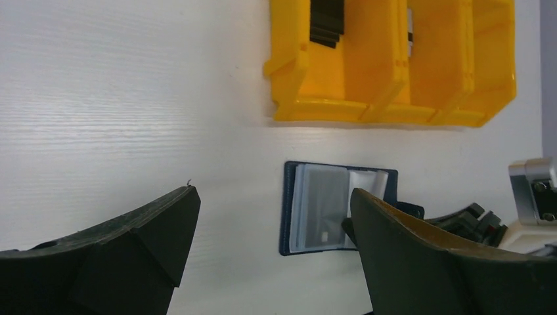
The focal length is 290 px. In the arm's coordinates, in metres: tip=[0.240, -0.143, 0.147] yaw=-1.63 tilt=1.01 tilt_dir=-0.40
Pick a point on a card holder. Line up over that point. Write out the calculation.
Card holder: at (320, 184)
Where the gripper would land: (210, 182)
Offset right in the image ≈ 0.126 m
Offset up in the image ≈ -0.004 m
Image right, in the arm's axes = (cos(yaw), sin(yaw)) = (cos(-1.63), sin(-1.63)) = (-0.059, -0.998)
Image up, in the arm's axes = (-sin(yaw), cos(yaw)) = (0.998, -0.059)
Move = offset right · image right + offset up · image up = 0.126 · (-0.059, -0.998) + (-0.004) · (0.998, -0.059) = (-0.011, -0.126) m
Target = tip + move = (0.240, -0.143) + (-0.011, -0.126) = (0.229, -0.269) m
Distance to move = √((-0.011)² + (-0.126)²) = 0.126 m
Already lined up (within 0.02 m)? 0.126 ≥ 0.02, so no
